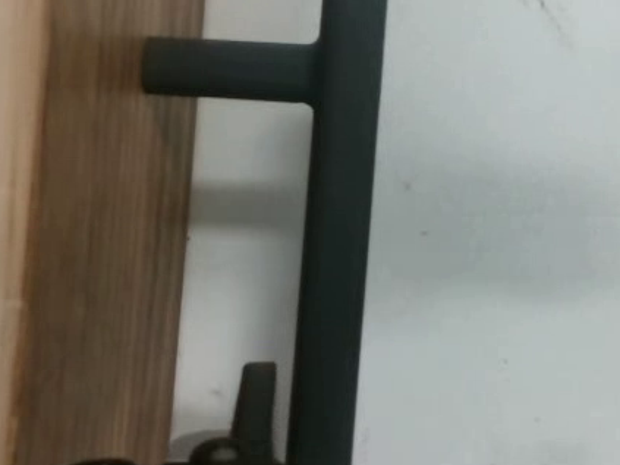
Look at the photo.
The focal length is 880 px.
how far away is the white bench at (512, 245) from the camera in this shot Roughly 26.7 cm
Of the spot at pixel (251, 407) and the spot at pixel (496, 298), which one is farther from the camera? The spot at pixel (496, 298)
Checking: how far is the spot at pixel (183, 173) from my camera right now? Roughly 26.4 cm
Compute the depth of the spot at pixel (554, 214) in camera coordinates. Roughly 26.6 cm
Please report the distance between the lens and the spot at pixel (499, 455). Roughly 26.5 cm
Compute the depth of the spot at pixel (384, 242) in camera coordinates. Roughly 27.2 cm
What depth would a depth sensor at the camera report for the spot at pixel (434, 90)? Roughly 27.2 cm
distance the spot at pixel (554, 214) and the white bench at (512, 245) Roughly 1.6 cm
